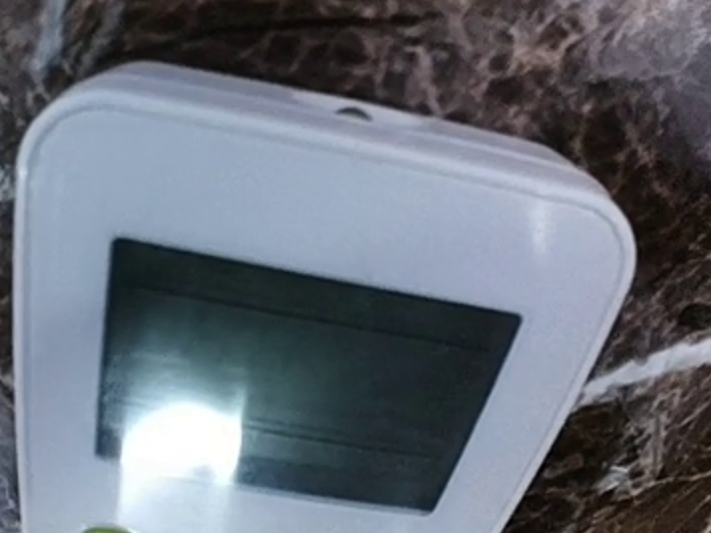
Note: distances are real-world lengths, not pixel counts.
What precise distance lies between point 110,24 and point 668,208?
6.4 cm

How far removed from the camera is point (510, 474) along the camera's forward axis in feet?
0.229

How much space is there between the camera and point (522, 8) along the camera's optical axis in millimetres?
63

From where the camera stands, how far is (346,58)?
0.064 m

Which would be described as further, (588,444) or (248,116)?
(588,444)

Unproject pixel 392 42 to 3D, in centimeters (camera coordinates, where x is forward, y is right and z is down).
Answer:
(6.4, 0.4, -2.1)

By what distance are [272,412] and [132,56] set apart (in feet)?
0.122

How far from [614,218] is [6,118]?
0.060 meters

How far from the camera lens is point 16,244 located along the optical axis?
0.055m

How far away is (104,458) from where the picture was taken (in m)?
0.066

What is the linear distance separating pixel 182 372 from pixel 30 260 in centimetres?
1.7

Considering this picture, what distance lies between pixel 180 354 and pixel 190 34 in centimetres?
3.0

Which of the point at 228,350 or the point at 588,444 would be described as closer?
the point at 228,350

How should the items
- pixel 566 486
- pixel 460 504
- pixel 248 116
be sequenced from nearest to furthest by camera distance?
pixel 248 116 → pixel 460 504 → pixel 566 486

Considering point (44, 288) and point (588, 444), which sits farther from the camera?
point (588, 444)

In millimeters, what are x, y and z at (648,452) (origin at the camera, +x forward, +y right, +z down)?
(92, 43, 27)

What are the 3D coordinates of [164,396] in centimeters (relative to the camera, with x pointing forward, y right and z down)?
(6.2, -1.8, 1.2)

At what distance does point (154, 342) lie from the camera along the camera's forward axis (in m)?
0.059

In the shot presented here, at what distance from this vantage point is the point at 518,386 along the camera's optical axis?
0.064 meters

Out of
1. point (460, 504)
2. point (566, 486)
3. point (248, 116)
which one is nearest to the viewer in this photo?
point (248, 116)

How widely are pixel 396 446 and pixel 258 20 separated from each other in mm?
43

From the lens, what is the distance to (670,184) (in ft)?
0.238

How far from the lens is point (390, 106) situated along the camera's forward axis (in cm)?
6.7
